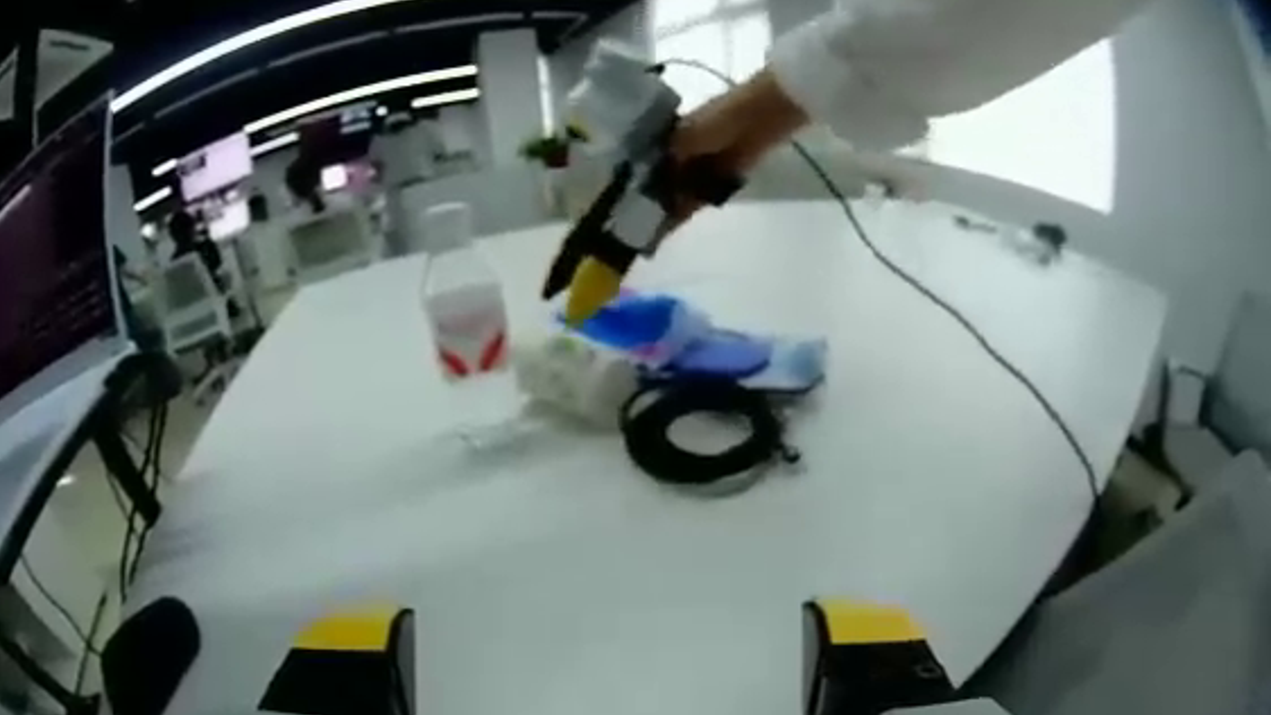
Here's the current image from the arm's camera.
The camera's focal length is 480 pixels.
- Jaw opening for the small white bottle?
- 5.3 cm
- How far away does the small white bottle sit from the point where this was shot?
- 29.6 cm
